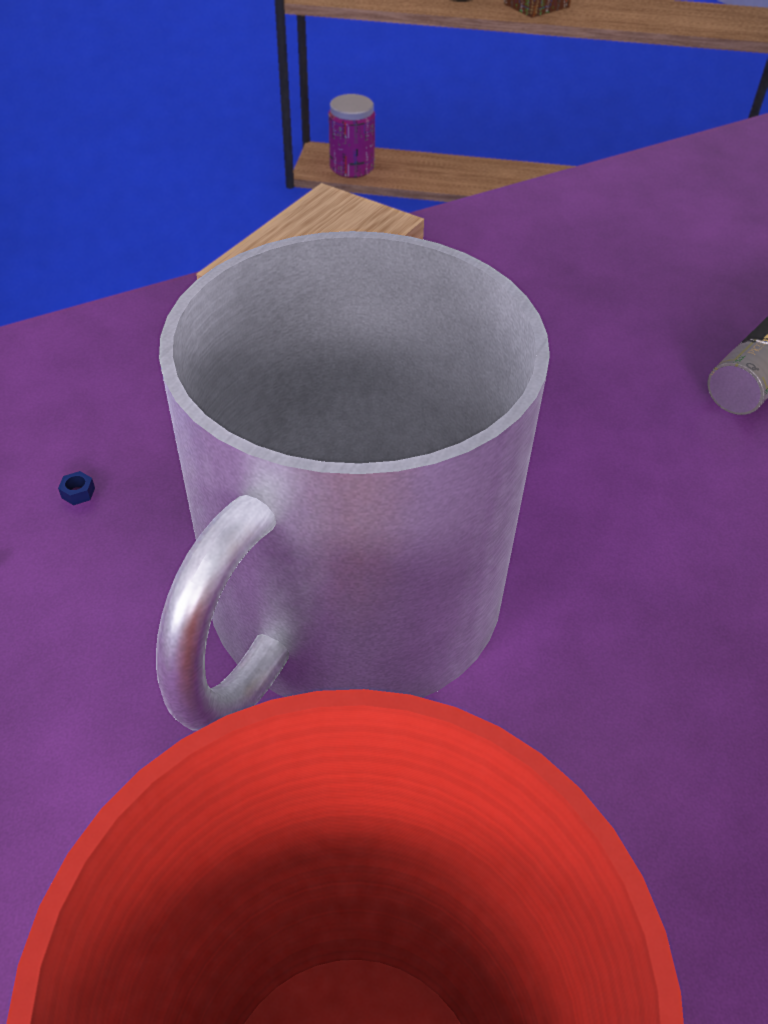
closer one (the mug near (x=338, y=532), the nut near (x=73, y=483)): the mug
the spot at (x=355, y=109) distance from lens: 170 cm
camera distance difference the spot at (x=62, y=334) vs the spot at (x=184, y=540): 7 cm
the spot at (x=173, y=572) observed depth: 28 cm
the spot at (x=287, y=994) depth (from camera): 20 cm
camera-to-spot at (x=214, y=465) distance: 20 cm
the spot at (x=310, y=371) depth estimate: 27 cm
